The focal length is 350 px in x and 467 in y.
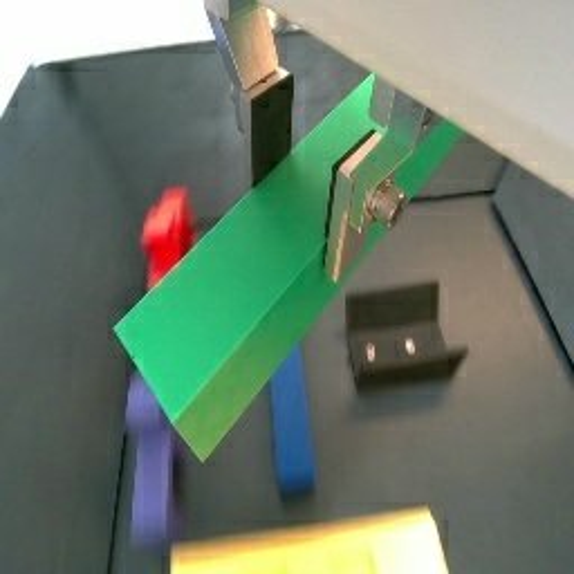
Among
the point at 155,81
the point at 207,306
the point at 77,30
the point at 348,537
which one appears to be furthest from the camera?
the point at 77,30

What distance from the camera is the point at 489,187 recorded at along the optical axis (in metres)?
0.565

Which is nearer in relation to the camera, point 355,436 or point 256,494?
point 256,494

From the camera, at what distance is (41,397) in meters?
0.347

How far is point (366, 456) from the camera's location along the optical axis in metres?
0.385

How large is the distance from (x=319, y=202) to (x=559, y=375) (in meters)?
0.429

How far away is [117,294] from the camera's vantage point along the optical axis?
467mm

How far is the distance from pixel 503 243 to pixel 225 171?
424 millimetres

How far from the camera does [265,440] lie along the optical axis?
39.7 centimetres

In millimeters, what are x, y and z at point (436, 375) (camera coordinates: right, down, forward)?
(185, 77, 414)

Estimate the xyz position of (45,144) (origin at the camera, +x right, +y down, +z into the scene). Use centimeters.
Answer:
(-30.3, -14.1, 45.0)

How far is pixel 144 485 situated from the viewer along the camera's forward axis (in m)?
0.314

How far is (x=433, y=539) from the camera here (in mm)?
299

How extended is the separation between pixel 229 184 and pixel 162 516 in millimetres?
358

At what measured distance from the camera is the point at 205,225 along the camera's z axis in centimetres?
54.3

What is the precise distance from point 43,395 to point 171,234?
0.185m

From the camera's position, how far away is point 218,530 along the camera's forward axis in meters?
0.357

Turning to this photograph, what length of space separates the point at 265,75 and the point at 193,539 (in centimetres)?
34.1

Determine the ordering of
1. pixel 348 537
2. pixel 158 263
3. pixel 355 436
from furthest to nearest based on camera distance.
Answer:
pixel 158 263, pixel 355 436, pixel 348 537

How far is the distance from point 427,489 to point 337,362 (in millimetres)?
142

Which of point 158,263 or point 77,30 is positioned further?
point 77,30

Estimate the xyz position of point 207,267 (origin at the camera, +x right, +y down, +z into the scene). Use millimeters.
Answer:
(-29, -6, 140)
